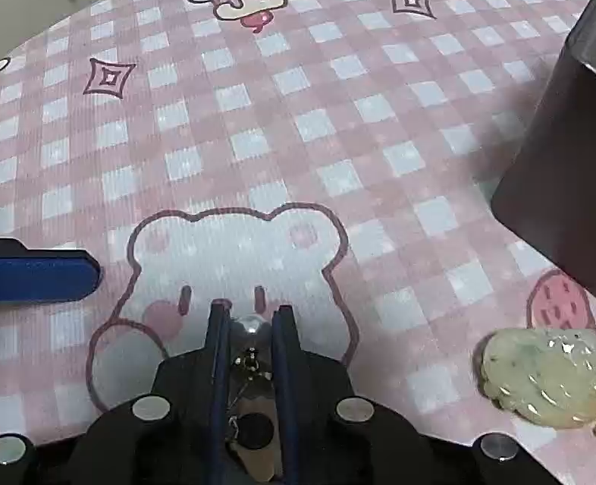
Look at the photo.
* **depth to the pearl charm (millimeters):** 126
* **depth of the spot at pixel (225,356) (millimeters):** 99
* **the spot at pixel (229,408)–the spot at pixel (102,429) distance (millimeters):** 48
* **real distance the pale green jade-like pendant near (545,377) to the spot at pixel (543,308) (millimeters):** 25
